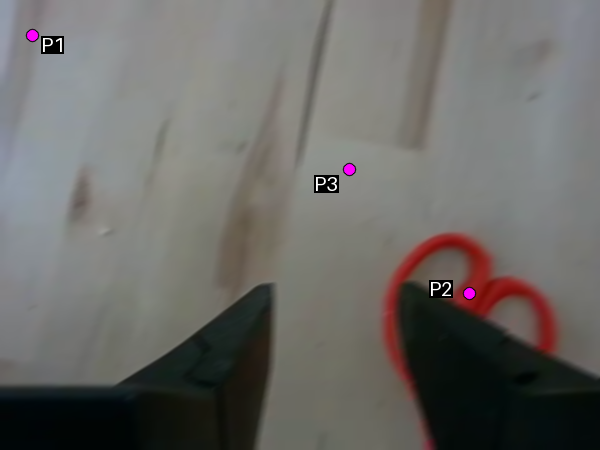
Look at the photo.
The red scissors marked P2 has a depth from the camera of 137 millimetres.
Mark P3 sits 148 millimetres from the camera.
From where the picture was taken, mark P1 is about 167 millimetres away.
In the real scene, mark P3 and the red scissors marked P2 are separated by 60 millimetres, point to point.
